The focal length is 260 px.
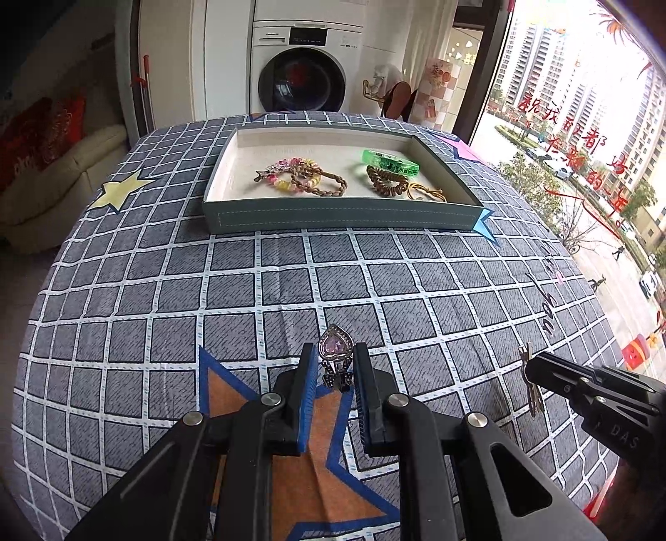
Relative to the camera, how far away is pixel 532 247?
279mm

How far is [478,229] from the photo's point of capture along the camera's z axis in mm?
277

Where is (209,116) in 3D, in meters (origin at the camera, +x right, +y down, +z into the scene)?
(-0.739, -0.984, 1.134)

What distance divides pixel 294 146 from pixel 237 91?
48.21 inches

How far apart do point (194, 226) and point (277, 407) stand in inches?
8.23

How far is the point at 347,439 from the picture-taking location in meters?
0.13

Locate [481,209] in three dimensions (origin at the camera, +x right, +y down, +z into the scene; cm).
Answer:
(16.3, -8.4, 24.6)

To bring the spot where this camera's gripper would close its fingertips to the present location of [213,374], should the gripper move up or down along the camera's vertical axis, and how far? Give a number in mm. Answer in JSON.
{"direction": "down", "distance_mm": 22}

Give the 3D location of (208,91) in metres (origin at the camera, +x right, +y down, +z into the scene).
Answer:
(-0.713, -1.082, 1.000)

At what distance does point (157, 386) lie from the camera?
0.422 feet

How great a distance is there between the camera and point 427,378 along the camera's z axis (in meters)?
0.16

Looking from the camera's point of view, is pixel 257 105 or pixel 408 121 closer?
pixel 408 121

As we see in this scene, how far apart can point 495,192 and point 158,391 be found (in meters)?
0.51

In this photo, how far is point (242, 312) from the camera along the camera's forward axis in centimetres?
17.1

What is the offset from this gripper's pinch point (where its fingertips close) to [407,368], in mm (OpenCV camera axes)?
(49, 22, 32)

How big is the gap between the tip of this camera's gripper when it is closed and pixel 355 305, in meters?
0.06

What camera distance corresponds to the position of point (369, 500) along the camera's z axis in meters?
0.11

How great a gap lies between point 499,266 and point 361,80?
1.45 meters

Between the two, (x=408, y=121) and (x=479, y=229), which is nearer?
(x=479, y=229)

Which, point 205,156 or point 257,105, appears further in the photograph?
point 257,105

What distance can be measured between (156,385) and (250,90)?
1524 millimetres

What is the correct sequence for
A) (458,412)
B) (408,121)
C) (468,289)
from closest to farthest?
(458,412) → (468,289) → (408,121)

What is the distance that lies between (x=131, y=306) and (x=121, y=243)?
9.0cm

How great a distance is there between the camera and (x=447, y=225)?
25.8 centimetres

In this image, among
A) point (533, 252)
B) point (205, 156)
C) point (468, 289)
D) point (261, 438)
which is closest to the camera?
point (261, 438)

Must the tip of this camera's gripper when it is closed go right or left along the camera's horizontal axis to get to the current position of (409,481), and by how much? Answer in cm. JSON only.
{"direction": "right", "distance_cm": 1.8}

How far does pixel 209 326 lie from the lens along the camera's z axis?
16.0 cm
